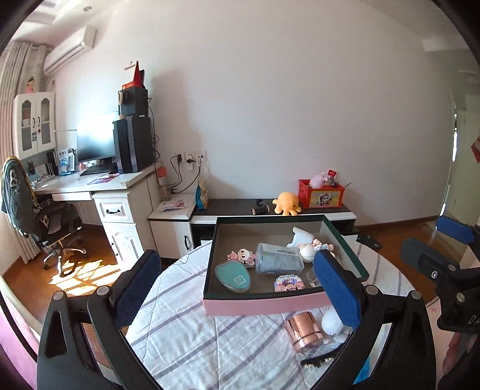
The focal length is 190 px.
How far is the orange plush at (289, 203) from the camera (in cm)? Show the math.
Physical size ≈ 16.5 cm
Endpoints: (275, 207), (298, 201)
Apparent size = √((298 − 275)² + (207 − 201)²) = 24 px
Distance from the camera = focal length × physical size ÷ apparent size = 190 × 16.5 ÷ 24 = 130.6 cm
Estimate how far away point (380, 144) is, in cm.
131.5
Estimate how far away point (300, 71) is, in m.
1.138
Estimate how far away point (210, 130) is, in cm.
132.1
